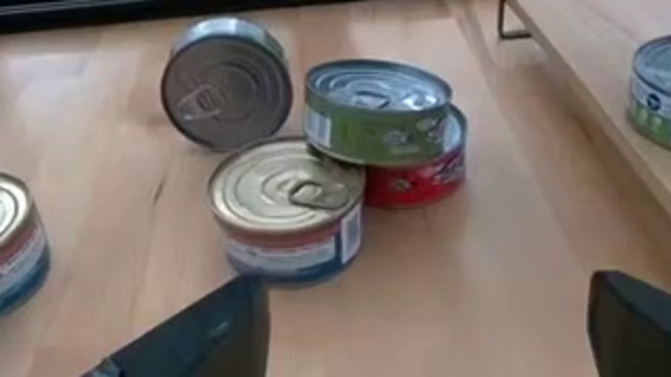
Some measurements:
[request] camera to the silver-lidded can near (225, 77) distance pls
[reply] Estimated at 17.7 inches.
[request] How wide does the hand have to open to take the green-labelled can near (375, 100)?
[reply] Approximately 3.0 inches.
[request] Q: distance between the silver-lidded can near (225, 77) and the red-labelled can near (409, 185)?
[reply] 5.6 inches or so.
